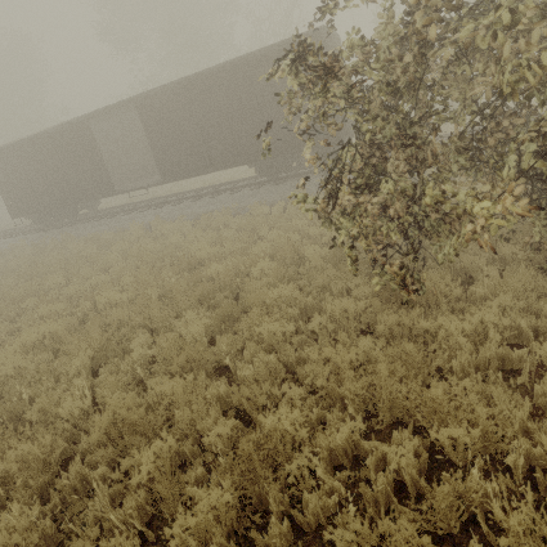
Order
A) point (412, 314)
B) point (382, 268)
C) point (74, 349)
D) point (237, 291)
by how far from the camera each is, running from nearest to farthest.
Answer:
point (412, 314) → point (382, 268) → point (74, 349) → point (237, 291)

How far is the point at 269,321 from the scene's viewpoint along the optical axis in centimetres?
689

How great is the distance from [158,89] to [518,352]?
49.0 feet

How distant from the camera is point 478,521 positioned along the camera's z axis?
3683 mm

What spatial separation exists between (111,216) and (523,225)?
717 inches

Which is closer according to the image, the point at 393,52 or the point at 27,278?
the point at 393,52

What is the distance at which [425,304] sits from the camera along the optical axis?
6060 mm

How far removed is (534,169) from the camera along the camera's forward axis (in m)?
5.29

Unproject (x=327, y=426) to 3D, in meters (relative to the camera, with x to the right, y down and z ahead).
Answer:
(0.60, 1.68, 4.85)

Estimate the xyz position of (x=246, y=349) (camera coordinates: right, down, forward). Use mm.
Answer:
(-435, 1153, 6642)

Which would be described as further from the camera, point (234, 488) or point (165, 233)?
point (165, 233)

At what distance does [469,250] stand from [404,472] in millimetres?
4730

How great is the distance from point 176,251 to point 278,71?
25.7 feet

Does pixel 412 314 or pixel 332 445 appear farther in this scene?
pixel 412 314

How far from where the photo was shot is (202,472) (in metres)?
4.76

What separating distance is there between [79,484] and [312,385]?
3.00 meters

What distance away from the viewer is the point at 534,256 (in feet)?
21.1

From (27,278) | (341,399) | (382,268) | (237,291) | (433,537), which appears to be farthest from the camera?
(27,278)

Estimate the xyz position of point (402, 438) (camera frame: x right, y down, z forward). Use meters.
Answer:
(1.29, 1.63, 4.38)

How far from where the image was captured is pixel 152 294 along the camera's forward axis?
379 inches

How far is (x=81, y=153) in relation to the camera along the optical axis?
59.7 ft
